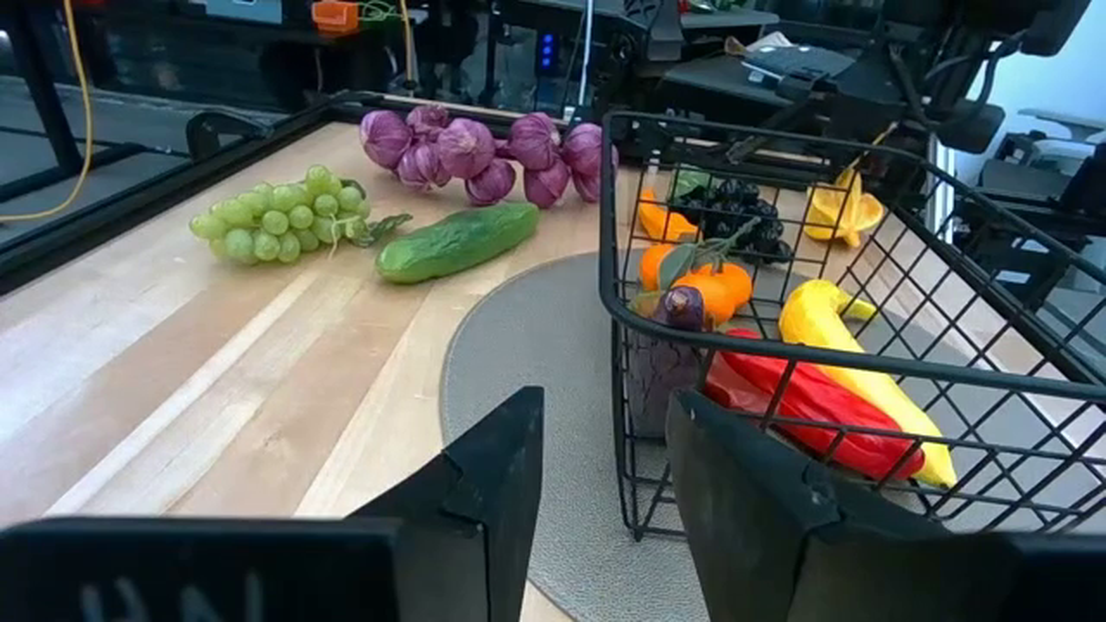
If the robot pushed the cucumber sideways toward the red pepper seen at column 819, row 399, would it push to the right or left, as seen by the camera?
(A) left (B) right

(B)

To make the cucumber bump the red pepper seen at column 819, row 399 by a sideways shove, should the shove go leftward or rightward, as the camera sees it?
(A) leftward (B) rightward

(B)

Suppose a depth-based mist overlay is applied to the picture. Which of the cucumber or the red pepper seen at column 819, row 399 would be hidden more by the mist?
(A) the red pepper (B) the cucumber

(B)

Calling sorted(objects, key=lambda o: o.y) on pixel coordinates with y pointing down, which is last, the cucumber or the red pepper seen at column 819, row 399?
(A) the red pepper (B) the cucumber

(A)

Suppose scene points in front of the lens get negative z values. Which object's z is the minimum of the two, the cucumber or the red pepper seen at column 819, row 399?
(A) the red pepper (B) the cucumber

(B)

